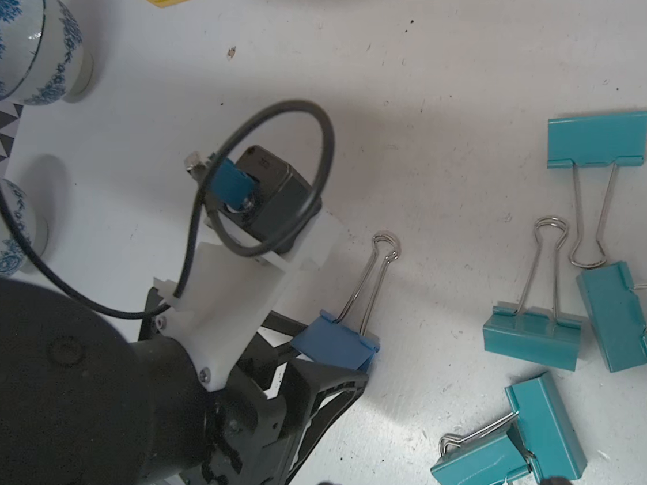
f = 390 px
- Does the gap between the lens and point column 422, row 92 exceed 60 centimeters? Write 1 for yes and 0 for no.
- 0
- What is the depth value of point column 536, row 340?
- 17.6 centimeters
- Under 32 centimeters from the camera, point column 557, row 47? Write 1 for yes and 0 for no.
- 1
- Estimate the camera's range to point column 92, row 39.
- 46.5 centimeters
